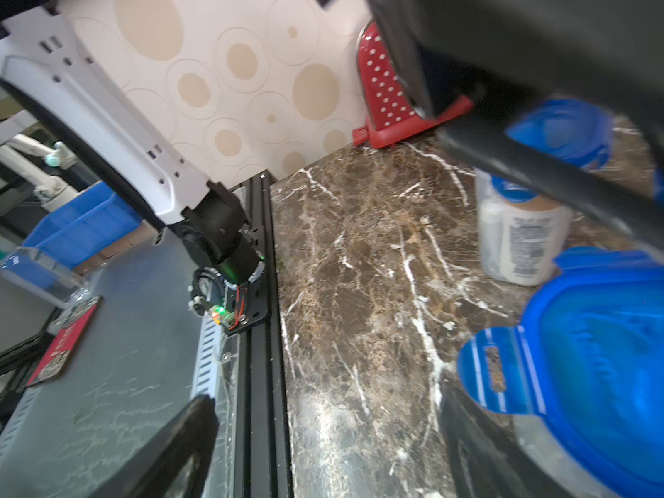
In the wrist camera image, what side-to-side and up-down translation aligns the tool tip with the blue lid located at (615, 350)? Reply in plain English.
Slide 115 mm to the right and 4 mm up.
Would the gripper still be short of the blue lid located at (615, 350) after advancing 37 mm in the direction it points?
no
